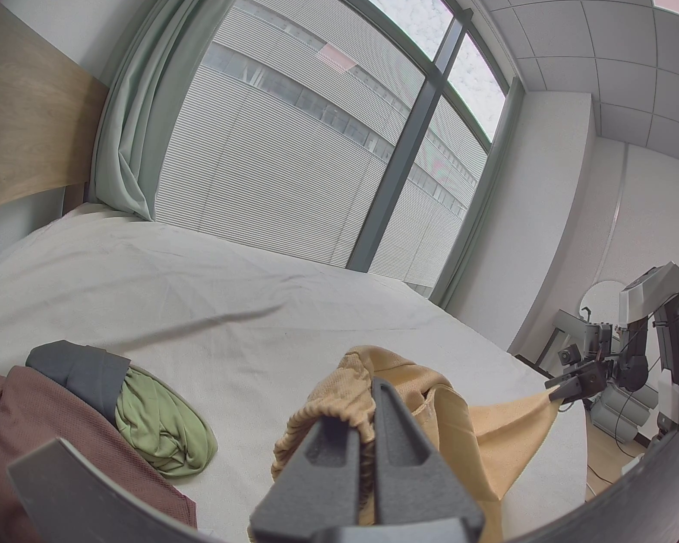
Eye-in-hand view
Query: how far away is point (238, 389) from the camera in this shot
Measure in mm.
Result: Close to 320mm.
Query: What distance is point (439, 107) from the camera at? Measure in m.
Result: Maybe 1.374m.
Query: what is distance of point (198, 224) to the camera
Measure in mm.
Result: Roughly 987mm from the viewpoint.
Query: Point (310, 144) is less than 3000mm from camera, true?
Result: Yes.
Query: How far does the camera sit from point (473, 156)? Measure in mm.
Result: 1732mm or so.
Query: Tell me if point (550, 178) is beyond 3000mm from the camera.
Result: No.
